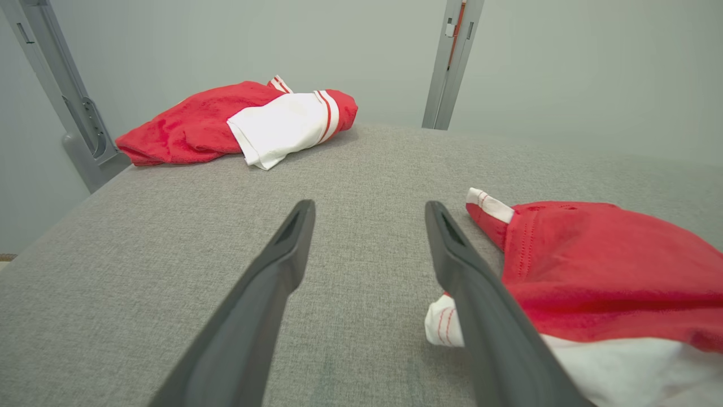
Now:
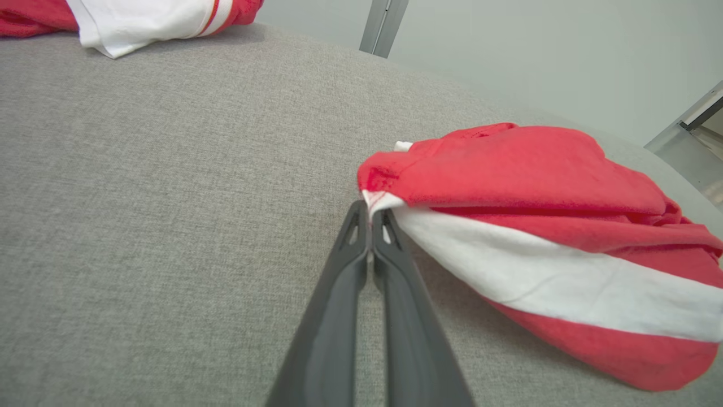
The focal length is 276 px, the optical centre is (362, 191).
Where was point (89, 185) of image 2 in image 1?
hidden
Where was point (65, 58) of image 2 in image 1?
[236, 173]
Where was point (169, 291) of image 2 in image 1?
[340, 337]
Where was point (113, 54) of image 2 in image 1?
[266, 167]
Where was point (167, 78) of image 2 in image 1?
[303, 180]
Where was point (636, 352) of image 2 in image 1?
out of view
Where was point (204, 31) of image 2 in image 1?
[321, 140]
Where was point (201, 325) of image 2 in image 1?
[365, 362]
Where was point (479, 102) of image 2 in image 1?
[549, 158]
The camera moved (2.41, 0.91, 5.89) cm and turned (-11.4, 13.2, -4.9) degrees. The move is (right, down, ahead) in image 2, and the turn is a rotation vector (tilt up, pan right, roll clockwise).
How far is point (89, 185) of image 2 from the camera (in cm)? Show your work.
Same point in image 1: hidden, so can't triangulate
Estimated depth ~ 13.4 cm
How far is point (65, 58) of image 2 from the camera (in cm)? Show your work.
Same point in image 1: (236, 173)
Lens distortion: too large to triangulate
Estimated depth ~ 18.7 cm
